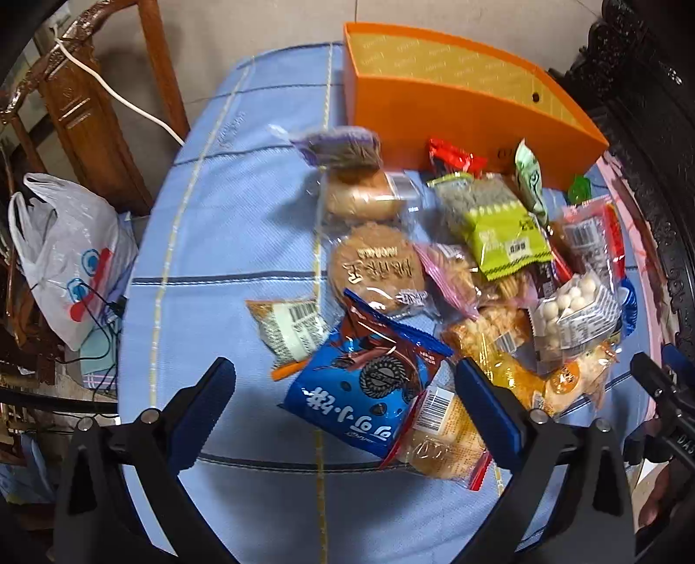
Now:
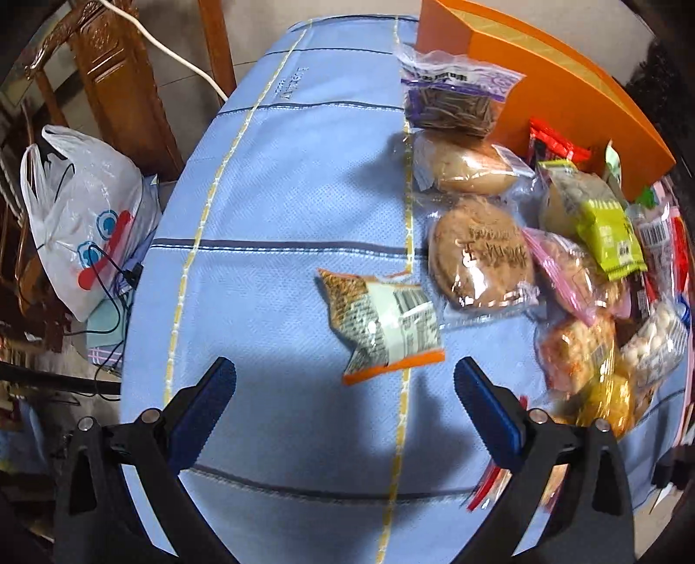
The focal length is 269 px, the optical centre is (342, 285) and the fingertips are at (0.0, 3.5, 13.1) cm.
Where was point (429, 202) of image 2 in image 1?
[332, 231]
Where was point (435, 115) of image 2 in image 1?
[327, 160]
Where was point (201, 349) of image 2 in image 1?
[174, 361]
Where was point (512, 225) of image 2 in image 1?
[401, 242]
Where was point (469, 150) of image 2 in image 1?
[357, 185]
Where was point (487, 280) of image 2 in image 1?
[374, 291]
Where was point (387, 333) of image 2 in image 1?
[286, 338]
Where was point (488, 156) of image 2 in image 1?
[374, 187]
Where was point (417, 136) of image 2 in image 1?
[322, 174]
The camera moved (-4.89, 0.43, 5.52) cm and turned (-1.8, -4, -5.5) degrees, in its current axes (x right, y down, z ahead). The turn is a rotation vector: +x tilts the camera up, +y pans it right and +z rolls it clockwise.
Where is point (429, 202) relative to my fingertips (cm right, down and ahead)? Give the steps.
Match in image 1: (332, 231)
Lens distortion: too large to triangulate
Depth ≈ 17.3 cm
Right of the camera ≈ 6.0 cm
Down from the camera ≈ -5.7 cm
From the fingertips = (right, down, depth) - fingertips = (6.0, -5.7, 17.3) - (0.0, 3.5, 13.1) = (6.0, -9.2, 4.2) cm
Between the fingers? no
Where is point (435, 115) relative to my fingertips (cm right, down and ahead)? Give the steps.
Match in image 1: (327, 160)
Lens distortion: too large to triangulate
Depth ≈ 14.5 cm
Right of the camera ≈ 6.2 cm
Down from the camera ≈ -11.4 cm
From the fingertips = (right, down, depth) - fingertips = (6.2, -11.4, 14.5) - (0.0, 3.5, 13.1) = (6.2, -14.9, 1.4) cm
Between the fingers? no
